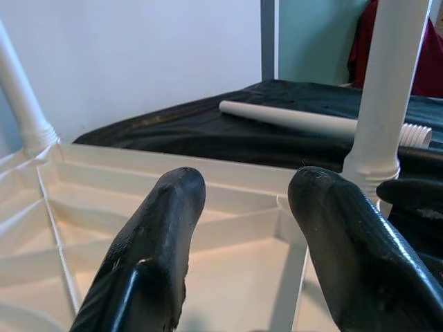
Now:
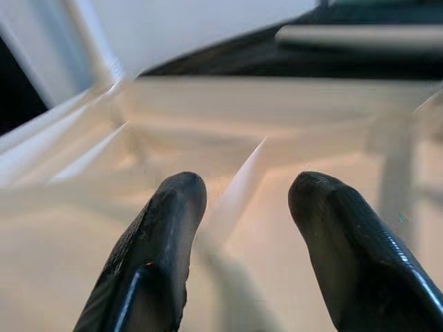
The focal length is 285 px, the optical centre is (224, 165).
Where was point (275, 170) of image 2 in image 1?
hidden
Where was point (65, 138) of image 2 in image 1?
out of view
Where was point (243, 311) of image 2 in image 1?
out of view
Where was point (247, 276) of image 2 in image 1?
out of view
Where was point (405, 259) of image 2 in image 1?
on the gripper
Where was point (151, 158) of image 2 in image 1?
[69, 236]
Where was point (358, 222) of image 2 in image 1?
on the gripper
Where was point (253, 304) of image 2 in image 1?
out of view
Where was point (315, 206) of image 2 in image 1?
on the gripper
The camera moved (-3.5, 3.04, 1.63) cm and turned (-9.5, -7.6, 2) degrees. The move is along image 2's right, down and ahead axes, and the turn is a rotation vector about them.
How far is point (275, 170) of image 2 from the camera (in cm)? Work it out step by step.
In image 1: hidden, so can't triangulate
Depth by eye ≈ 20.8 cm
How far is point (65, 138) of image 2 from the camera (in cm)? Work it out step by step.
In image 1: out of view, so can't triangulate
Depth by eye ≈ 29.1 cm
